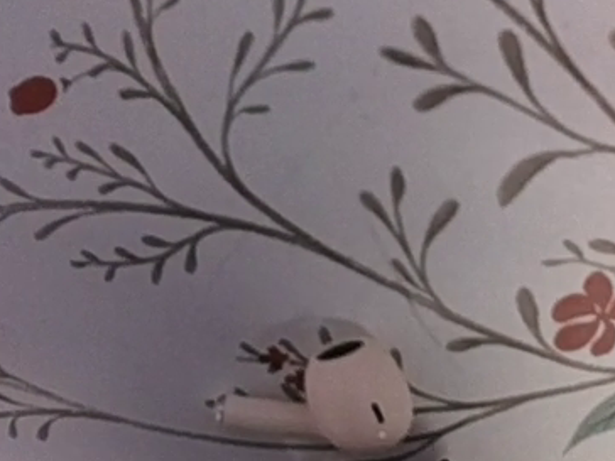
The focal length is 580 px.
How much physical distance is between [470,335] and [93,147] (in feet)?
0.21

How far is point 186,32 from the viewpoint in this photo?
0.08 meters

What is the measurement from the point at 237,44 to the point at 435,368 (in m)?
0.06

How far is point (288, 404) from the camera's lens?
9.3cm

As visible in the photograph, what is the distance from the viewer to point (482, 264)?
85mm

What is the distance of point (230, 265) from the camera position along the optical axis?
0.09 meters

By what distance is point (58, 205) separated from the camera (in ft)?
0.28

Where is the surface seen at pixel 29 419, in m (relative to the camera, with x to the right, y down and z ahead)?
(-0.054, 0.036, 0.099)

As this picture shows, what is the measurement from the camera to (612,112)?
0.253ft

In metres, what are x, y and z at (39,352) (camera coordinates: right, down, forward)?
(-0.048, 0.022, 0.094)

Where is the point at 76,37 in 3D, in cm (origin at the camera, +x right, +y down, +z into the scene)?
(-3.5, -2.8, 7.8)

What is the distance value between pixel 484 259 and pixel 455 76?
0.03m

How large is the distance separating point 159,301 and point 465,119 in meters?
0.05

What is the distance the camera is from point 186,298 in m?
0.09

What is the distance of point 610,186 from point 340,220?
0.139 ft

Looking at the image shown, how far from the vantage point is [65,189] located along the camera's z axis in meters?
0.09

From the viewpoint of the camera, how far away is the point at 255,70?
79mm

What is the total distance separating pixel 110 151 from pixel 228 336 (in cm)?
3.4
